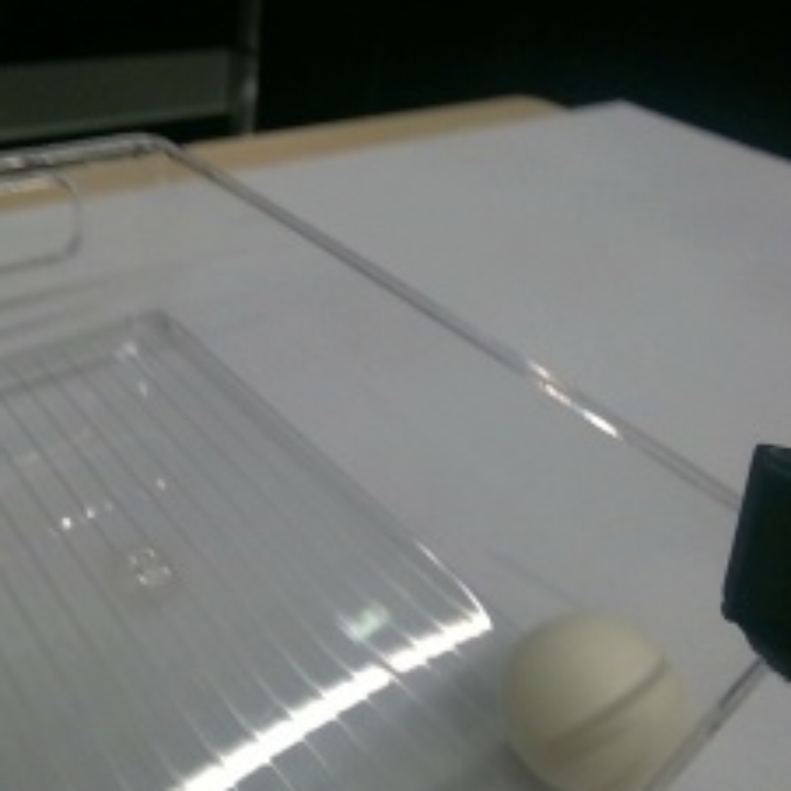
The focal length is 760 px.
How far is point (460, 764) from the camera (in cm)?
19.1
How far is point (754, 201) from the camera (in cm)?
53.7
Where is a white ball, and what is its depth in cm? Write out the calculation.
Position in the image: (593, 691)
Opposite edges: (537, 769), (642, 638)
Size in the image = sqrt((642 - 537)^2 + (769 - 638)^2) = 168 px
Actual size: about 3.8 cm
Depth = focal length * actual size / size in the image = 760 * 3.8 / 168 = 17.2 cm
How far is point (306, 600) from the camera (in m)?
0.226
